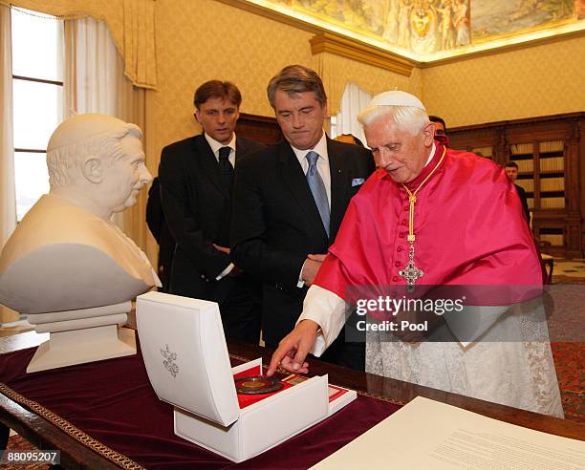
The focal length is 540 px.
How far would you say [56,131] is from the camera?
2049 millimetres

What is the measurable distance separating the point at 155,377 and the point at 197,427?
14 centimetres

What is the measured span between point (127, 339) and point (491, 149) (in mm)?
12316

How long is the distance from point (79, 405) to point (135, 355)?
0.48m

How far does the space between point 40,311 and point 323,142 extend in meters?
1.38

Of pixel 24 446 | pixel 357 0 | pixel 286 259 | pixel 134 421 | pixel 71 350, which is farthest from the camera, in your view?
pixel 357 0

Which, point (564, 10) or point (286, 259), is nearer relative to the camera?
point (286, 259)

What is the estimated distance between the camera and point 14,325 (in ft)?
20.7

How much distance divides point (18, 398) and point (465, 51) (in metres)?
14.2

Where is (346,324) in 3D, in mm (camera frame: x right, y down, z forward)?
(227, 376, 2277)

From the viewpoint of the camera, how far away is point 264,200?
2.46 metres

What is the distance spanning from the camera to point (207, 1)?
8.55m

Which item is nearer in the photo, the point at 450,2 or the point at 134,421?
the point at 134,421

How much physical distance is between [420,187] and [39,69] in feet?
21.0

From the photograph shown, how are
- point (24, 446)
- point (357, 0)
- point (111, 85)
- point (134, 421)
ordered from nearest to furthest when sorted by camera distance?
point (134, 421)
point (24, 446)
point (111, 85)
point (357, 0)

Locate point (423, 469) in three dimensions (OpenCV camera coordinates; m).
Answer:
(0.24, 0.43, 0.98)

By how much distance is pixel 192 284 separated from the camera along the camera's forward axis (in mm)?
3078

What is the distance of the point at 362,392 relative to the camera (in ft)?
4.80

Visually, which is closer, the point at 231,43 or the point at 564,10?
the point at 231,43

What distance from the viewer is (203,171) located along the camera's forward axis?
3146mm

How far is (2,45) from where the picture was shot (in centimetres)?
623

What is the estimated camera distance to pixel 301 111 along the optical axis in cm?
233

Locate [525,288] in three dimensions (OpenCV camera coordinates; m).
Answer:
(0.75, 0.17, 1.75)
